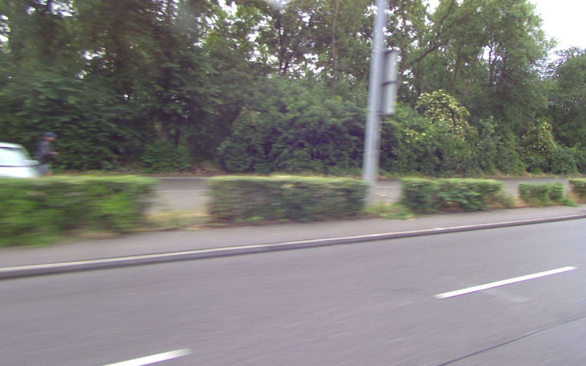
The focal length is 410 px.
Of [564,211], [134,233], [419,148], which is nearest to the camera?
[134,233]

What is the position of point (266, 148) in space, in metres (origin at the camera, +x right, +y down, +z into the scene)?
(-1.92, -2.43, 30.14)

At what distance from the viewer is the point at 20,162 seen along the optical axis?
9471 mm

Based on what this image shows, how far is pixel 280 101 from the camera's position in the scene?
79.3 feet

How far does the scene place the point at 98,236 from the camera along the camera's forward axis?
6856 mm

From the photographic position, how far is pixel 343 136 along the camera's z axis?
25.3 metres

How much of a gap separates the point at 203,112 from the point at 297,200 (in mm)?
17630

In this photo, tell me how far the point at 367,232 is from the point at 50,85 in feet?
62.2

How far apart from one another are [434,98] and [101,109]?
2359 centimetres

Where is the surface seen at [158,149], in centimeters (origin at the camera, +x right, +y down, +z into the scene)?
(-809, -196, 2474)

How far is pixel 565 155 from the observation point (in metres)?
42.7

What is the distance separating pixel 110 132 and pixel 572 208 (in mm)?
23043

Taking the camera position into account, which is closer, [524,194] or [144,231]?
[144,231]

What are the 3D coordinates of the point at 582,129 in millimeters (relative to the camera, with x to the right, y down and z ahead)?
(33720, -5968, 45991)

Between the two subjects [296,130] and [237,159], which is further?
[237,159]

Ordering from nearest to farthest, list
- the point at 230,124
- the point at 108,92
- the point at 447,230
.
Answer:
the point at 447,230 → the point at 108,92 → the point at 230,124

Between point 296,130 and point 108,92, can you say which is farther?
point 108,92

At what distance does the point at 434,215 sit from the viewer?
10.7m

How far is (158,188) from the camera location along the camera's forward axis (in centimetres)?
782

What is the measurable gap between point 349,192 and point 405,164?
20.0m

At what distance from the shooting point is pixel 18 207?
666 centimetres

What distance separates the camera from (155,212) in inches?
322

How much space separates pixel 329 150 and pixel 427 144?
8622mm
